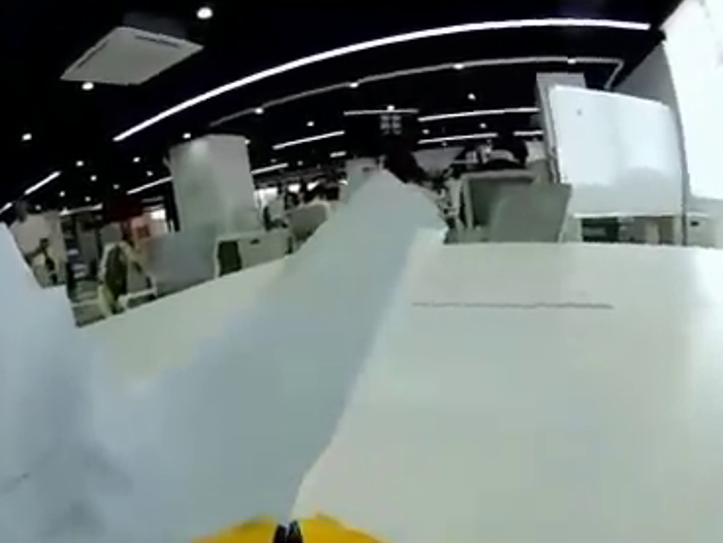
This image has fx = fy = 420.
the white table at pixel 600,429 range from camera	0.6 feet.
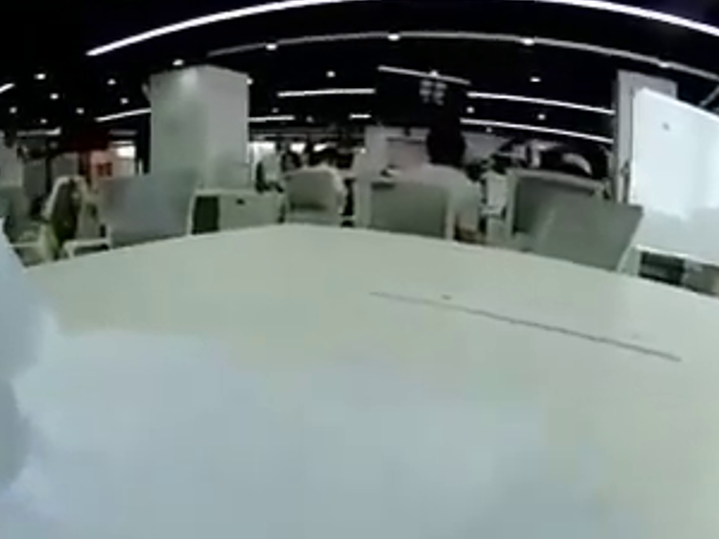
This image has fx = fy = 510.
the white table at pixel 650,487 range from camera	0.6 feet.
